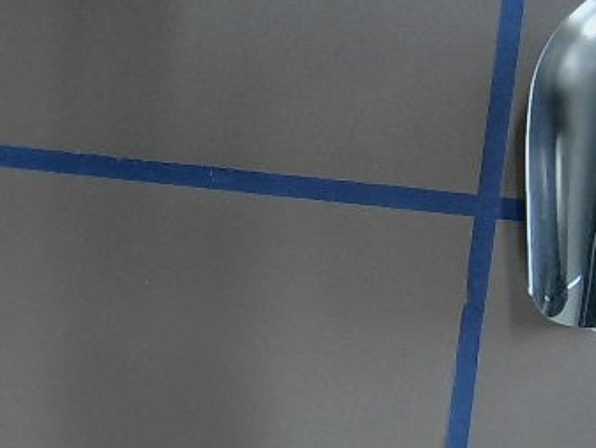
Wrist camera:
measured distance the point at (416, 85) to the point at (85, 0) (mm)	157
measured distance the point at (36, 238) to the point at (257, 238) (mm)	103
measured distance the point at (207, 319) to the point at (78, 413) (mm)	76
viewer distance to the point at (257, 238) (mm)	379
